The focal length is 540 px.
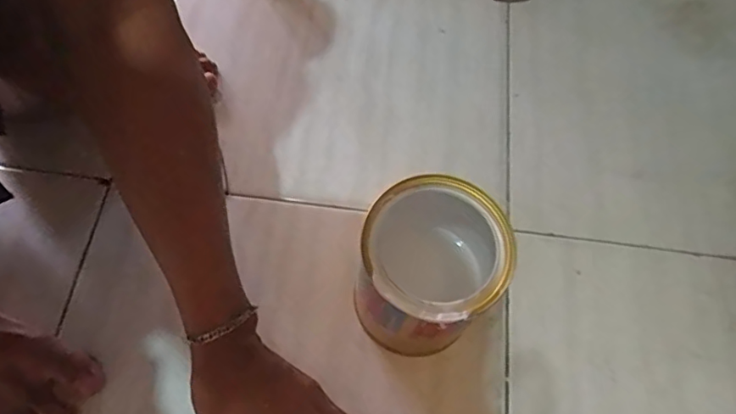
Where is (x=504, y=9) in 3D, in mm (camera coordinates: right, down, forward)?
(164, -238, 650)

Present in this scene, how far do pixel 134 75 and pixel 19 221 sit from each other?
0.902 ft

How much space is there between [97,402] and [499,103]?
484mm

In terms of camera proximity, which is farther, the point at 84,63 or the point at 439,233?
the point at 439,233

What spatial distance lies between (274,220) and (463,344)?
214mm

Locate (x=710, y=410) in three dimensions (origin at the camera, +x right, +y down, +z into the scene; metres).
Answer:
(0.304, 0.180, 0.479)

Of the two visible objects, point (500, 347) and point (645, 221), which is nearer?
point (500, 347)

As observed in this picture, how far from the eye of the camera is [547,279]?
51.7 cm

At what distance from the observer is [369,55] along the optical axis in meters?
0.626

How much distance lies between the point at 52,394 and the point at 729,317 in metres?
0.609

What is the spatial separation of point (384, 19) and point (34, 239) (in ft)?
1.455

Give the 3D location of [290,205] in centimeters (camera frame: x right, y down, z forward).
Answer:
(-7.7, -0.1, 53.6)

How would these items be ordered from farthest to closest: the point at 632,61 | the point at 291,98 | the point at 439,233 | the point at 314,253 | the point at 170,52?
the point at 632,61
the point at 291,98
the point at 314,253
the point at 439,233
the point at 170,52

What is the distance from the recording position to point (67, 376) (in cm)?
44.0

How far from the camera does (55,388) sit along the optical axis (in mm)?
441

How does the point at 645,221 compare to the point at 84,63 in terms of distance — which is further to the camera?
the point at 645,221

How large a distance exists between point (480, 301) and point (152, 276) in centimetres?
30.8

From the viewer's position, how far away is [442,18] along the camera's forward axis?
648 mm

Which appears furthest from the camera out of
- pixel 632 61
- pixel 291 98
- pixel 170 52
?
pixel 632 61

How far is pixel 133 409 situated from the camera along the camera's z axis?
1.491ft

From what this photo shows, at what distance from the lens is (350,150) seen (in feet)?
1.840

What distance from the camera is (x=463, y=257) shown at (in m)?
0.468

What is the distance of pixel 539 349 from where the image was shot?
0.490m
